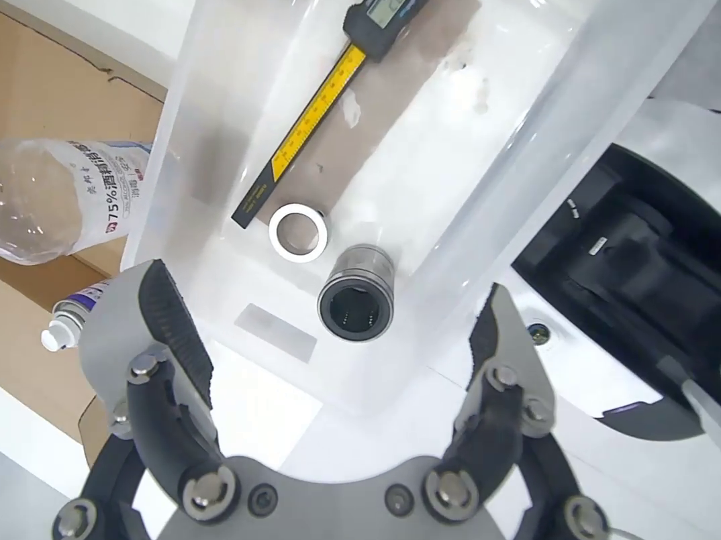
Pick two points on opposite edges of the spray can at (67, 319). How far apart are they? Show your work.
Actual size ≈ 5.1 cm
Edge pixels: (51, 352), (85, 287)
Apparent size = √((85 - 51)² + (352 - 287)²) = 73 px
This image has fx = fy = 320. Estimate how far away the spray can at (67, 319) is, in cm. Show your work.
Distance = focal length · actual size / apparent size = 320 · 5.1 / 73 = 22.4 cm
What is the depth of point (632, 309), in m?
0.651
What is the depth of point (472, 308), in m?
0.175
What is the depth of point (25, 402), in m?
0.429
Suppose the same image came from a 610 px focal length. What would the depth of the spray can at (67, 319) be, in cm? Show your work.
Distance = focal length · actual size / apparent size = 610 · 5.1 / 73 = 42.6 cm
